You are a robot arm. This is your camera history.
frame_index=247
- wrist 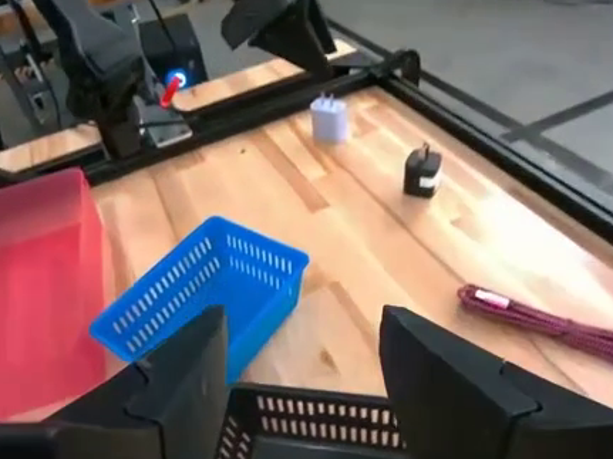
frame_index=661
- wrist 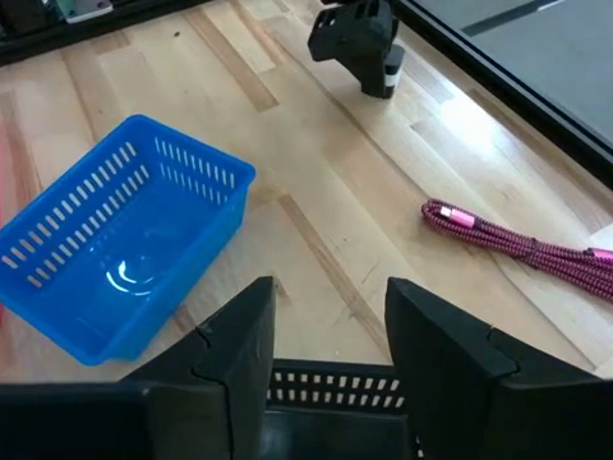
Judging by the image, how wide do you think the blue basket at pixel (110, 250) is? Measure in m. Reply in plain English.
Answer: My estimate is 0.152 meters.
